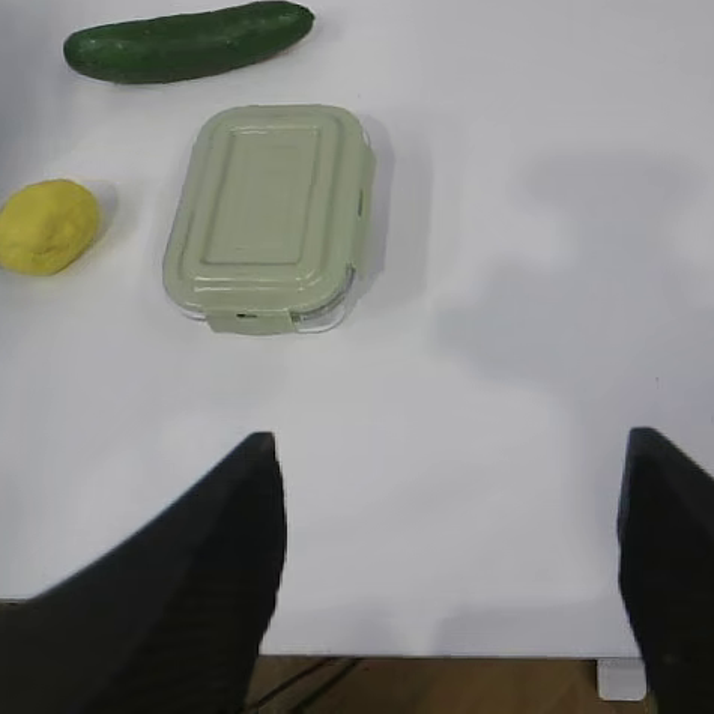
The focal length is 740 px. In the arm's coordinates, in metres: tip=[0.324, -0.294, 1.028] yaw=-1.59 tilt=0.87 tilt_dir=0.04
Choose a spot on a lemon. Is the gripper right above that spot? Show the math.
Lemon: pixel (48, 221)
Going straight down, the gripper lands at: (473, 610)
Offset right in the picture ≈ -0.243 m
Offset up in the picture ≈ 0.215 m
Picture right, in the arm's axes = (cos(yaw), sin(yaw)) = (cos(-1.59), sin(-1.59)) = (-0.019, -1.000)
Picture up, in the arm's axes = (-sin(yaw), cos(yaw)) = (1.000, -0.019)
Move = offset right × picture right + offset up × picture up = -0.243 × (-0.019, -1.000) + 0.215 × (1.000, -0.019) = (0.220, 0.239) m
Goal = tip + move = (0.324, -0.294) + (0.220, 0.239) = (0.544, -0.055) m
Distance to move = √(0.220² + 0.239²) = 0.325 m
Lined up (within 0.02 m)? 0.325 ≥ 0.02, so no
